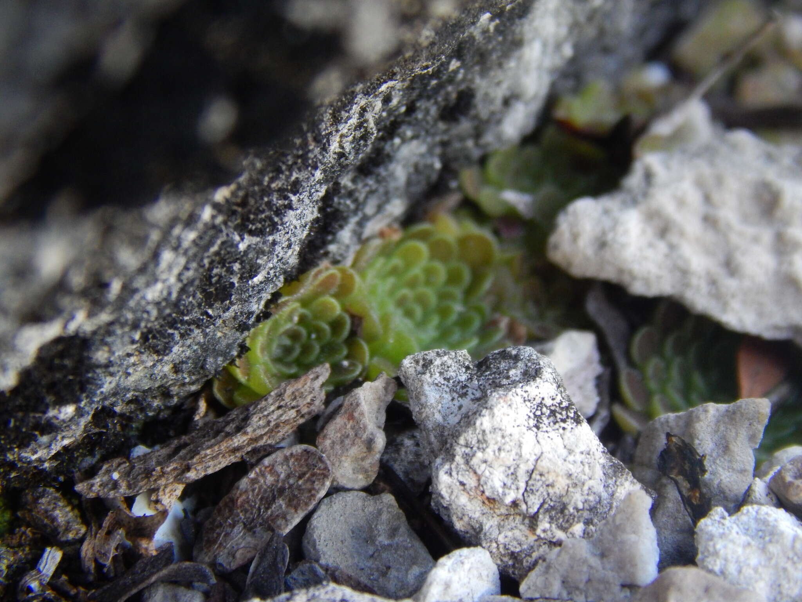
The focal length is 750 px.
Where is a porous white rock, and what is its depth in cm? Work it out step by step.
Pixel: (512, 453)
Opposite edges: (433, 352), (575, 534)
Size in the image = sqrt((575 - 433)**2 + (534 - 352)**2) = 231 px
Actual size ~ 1.8 cm
Depth = focal length * actual size / size in the image = 750 * 1.8 / 231 = 5.8 cm
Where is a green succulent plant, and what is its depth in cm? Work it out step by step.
Pixel: (382, 310)
Opposite edges: (213, 385), (514, 257)
Size in the image = sqrt((514 - 213)**2 + (385 - 257)**2) = 327 px
Actual size ~ 3.3 cm
Depth = focal length * actual size / size in the image = 750 * 3.3 / 327 = 7.6 cm
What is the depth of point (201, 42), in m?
0.045
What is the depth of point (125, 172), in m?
0.047
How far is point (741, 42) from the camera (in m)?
0.100
